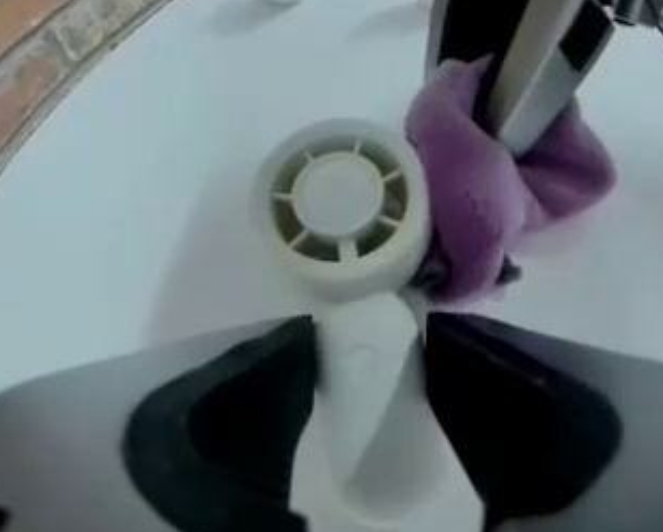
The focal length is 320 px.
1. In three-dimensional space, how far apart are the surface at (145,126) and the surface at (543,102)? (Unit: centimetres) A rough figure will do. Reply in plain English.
The distance from the surface at (145,126) to the surface at (543,102) is 25 centimeters.
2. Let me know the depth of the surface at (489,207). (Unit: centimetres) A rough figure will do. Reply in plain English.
The surface at (489,207) lies at roughly 10 centimeters from the camera.
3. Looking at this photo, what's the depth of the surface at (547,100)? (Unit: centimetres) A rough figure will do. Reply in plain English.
The depth at the surface at (547,100) is 9 centimeters.
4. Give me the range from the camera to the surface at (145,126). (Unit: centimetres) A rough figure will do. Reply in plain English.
As far as I can tell, the surface at (145,126) is 21 centimeters from the camera.
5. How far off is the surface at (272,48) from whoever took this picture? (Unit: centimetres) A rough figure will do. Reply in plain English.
The range from the camera to the surface at (272,48) is 23 centimeters.
